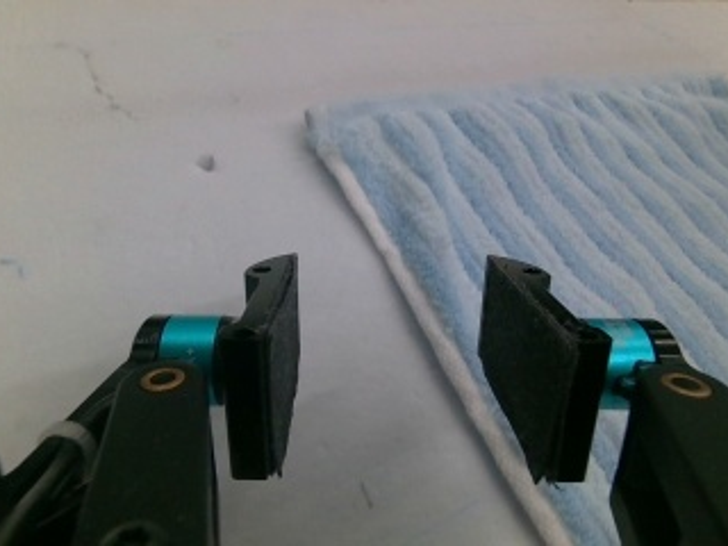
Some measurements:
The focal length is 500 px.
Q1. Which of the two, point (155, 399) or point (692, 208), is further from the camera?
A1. Point (692, 208)

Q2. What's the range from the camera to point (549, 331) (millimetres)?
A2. 78 mm

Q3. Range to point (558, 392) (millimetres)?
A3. 74 mm

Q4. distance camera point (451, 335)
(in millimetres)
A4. 138 mm

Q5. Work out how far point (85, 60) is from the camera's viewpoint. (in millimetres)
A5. 159 mm

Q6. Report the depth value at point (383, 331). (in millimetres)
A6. 132 mm

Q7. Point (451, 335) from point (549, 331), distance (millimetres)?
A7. 60 mm

